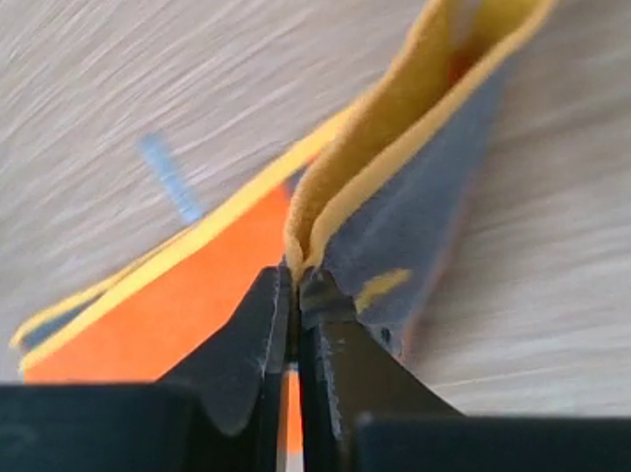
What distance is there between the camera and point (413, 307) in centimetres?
28.1

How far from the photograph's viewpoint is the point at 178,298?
1.229 ft

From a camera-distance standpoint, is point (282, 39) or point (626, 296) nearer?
point (626, 296)

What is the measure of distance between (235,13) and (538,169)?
0.149 meters

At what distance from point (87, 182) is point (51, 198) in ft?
0.148

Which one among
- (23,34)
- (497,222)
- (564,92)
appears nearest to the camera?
(564,92)

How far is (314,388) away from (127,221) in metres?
0.332

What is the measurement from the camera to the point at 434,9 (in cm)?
22.4

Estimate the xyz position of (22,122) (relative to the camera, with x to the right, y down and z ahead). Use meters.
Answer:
(-0.188, -0.073, 0.434)

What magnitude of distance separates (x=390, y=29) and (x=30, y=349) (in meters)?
0.388

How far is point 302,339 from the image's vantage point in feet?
0.351

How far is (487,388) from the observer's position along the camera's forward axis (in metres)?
0.282

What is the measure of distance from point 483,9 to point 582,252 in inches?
3.55

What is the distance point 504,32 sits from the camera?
22.1 centimetres

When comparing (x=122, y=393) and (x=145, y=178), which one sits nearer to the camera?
(x=122, y=393)

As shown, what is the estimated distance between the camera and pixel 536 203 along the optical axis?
245 mm

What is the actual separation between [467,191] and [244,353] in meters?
0.179

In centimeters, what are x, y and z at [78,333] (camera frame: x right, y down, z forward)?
(-15.7, 6.4, 45.9)

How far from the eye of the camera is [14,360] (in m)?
0.540

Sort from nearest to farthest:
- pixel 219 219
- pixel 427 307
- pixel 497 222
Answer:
pixel 497 222 → pixel 427 307 → pixel 219 219

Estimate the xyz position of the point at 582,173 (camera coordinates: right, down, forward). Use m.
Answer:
(0.090, -0.021, 0.232)

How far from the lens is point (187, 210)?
1.185 ft

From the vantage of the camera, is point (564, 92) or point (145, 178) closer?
point (564, 92)
